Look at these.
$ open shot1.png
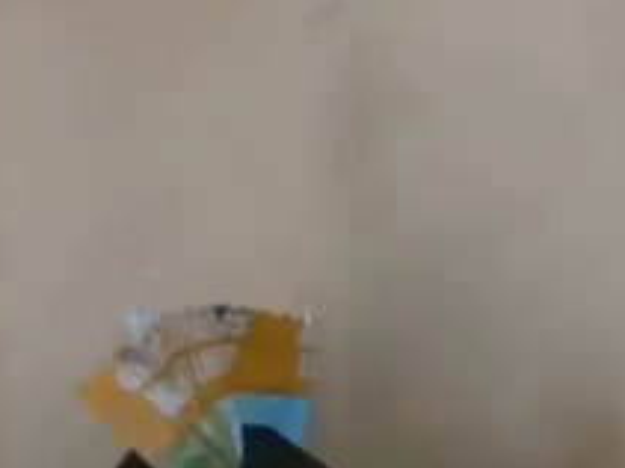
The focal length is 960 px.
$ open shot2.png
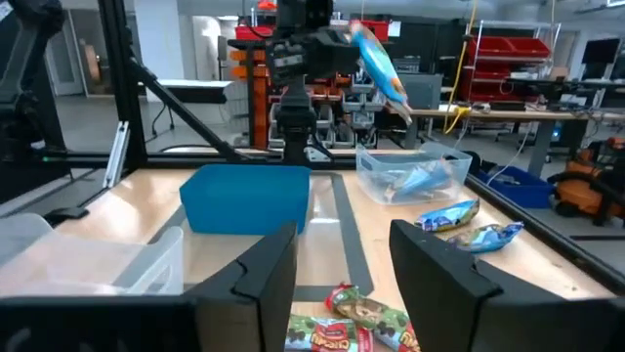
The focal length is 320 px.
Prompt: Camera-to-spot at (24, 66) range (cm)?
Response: 64.9 centimeters.

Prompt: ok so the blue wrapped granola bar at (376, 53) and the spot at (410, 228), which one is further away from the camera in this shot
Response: The blue wrapped granola bar at (376, 53).

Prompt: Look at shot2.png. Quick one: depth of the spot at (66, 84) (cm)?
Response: 425.5 centimeters.

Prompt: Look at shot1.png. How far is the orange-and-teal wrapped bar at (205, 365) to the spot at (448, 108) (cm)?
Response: 4.9 centimeters.

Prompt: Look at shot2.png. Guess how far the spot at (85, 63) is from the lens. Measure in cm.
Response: 430.4 centimeters.

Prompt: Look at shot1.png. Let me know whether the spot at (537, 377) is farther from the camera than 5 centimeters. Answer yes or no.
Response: Yes.

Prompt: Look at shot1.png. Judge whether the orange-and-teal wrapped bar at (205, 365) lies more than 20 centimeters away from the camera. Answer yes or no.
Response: No.

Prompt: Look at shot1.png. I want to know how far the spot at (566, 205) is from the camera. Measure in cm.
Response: 12.5 centimeters.

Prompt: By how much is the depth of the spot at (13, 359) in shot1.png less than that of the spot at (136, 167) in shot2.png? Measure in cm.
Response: 58.8 centimeters.

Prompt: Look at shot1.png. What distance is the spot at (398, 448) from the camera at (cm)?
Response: 12.0 centimeters.

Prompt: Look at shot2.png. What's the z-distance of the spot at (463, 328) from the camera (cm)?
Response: 6.4 centimeters.

